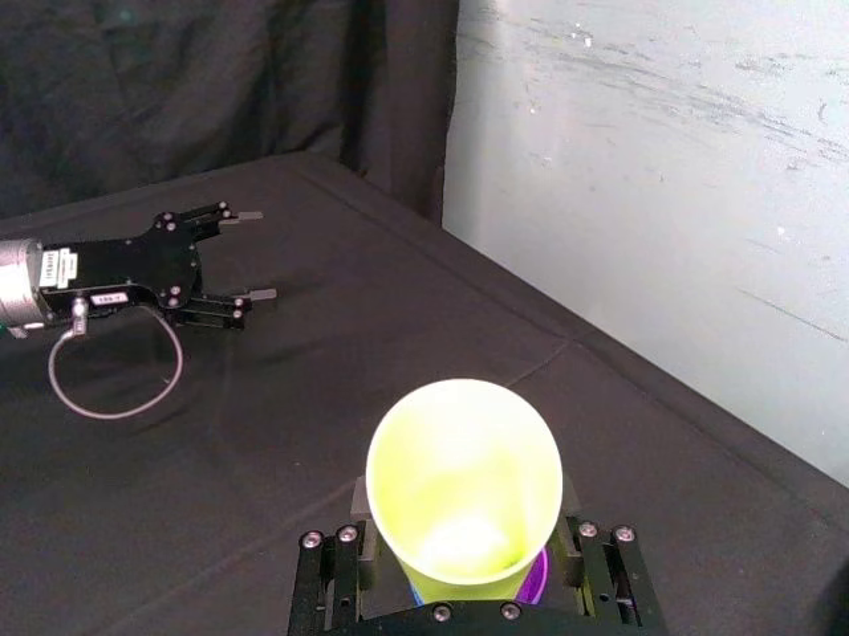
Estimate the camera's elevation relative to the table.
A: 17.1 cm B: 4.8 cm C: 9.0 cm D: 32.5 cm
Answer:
D: 32.5 cm
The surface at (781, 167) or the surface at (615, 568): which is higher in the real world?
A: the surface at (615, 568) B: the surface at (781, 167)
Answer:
A: the surface at (615, 568)
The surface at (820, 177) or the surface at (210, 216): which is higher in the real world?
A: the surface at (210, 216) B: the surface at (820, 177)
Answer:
A: the surface at (210, 216)
